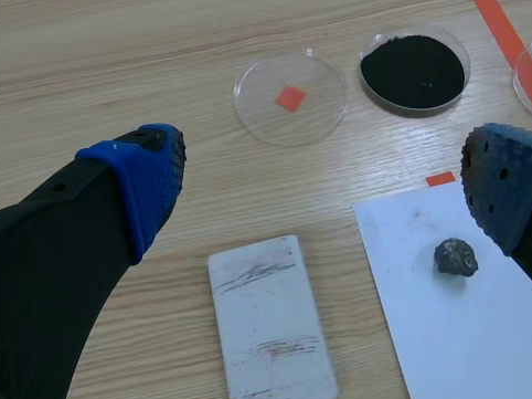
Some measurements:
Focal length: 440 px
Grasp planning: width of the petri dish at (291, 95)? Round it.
~9 cm

